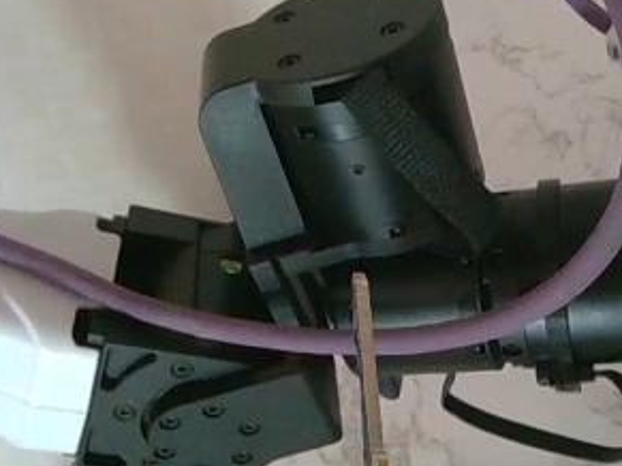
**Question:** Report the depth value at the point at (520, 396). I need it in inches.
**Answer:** 14.6

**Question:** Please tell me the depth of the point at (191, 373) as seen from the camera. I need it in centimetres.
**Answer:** 23.6

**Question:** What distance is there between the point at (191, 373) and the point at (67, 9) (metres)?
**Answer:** 0.501

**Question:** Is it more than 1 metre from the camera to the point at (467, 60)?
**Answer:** no

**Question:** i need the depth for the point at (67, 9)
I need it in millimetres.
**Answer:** 663

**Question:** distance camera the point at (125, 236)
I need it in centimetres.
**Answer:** 26.5

